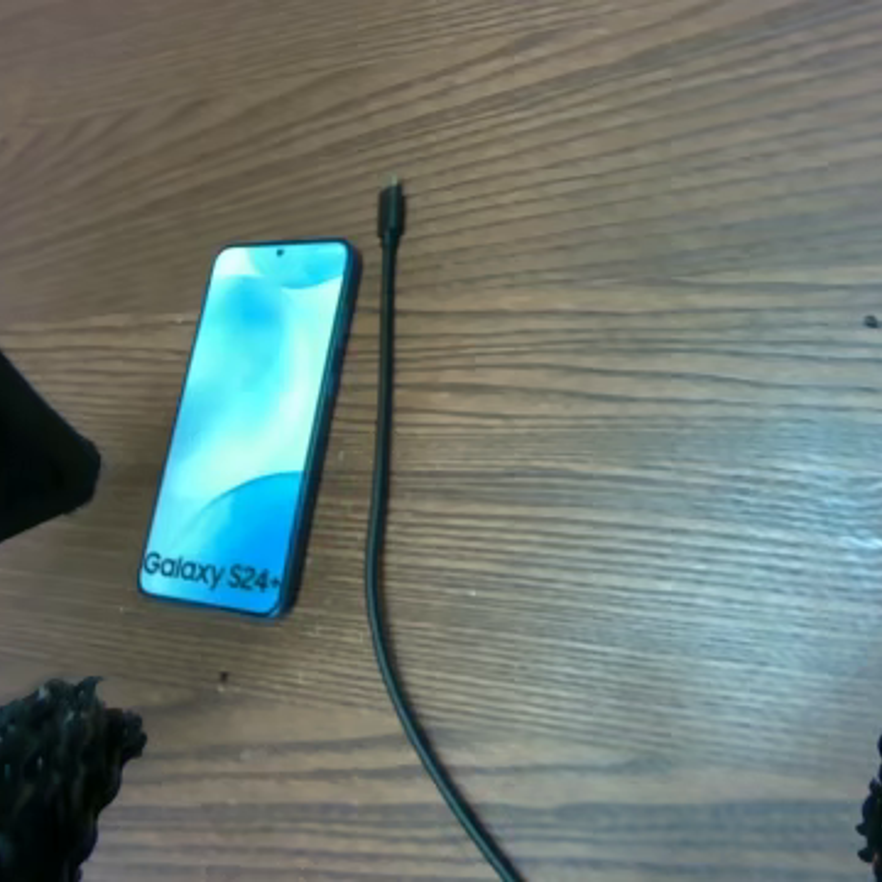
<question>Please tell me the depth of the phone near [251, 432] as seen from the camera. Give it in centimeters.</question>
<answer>Somewhere near 32.5cm.</answer>
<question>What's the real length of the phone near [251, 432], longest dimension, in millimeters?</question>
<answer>I'd put the phone near [251, 432] at 155mm.</answer>
